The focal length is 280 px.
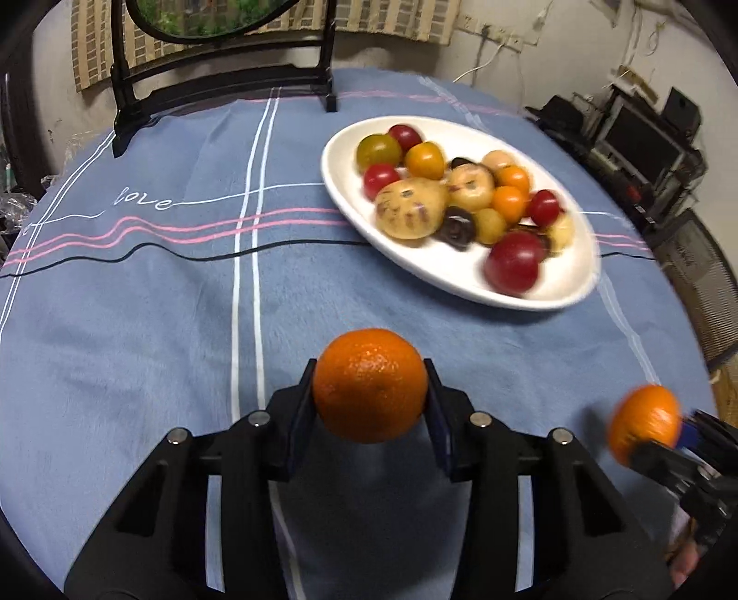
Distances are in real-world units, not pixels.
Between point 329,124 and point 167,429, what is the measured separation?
356 millimetres

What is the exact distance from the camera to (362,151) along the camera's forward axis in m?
0.21

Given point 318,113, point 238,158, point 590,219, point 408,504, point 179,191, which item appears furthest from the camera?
point 318,113

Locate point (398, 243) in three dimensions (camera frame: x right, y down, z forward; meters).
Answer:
(0.020, -0.033, 0.189)

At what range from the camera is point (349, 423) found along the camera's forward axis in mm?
92

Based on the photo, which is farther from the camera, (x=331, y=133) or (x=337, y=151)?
(x=331, y=133)

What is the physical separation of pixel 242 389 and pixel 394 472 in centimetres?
8.3

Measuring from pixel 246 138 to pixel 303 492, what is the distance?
330mm

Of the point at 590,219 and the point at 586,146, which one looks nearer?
the point at 590,219

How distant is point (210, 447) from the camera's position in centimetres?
6.8

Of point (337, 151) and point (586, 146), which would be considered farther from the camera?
point (586, 146)

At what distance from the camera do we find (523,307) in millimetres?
141

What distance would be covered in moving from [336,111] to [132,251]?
32.9cm

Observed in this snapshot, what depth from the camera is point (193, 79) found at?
11.13 inches

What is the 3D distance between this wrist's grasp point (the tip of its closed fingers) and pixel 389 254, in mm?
62

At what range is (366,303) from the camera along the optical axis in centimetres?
16.6

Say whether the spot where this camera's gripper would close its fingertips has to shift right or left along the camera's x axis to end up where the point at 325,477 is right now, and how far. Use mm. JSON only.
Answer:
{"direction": "left", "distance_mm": 20}

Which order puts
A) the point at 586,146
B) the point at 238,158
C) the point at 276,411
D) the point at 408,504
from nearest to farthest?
the point at 276,411 → the point at 408,504 → the point at 238,158 → the point at 586,146

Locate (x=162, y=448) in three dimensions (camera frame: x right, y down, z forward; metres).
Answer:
(-0.060, 0.045, 0.056)

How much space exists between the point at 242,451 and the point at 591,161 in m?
1.21

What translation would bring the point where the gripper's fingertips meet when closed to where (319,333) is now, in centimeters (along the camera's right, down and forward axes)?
(-2.6, -1.2, 2.2)

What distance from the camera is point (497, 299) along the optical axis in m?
0.14

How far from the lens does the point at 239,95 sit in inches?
14.15

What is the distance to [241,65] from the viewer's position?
2.286 feet

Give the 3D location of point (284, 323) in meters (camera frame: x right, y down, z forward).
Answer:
(-0.047, 0.017, 0.153)

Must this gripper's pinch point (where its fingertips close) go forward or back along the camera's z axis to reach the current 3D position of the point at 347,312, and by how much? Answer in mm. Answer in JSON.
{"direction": "forward", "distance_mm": 31}

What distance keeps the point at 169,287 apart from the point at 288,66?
0.39m
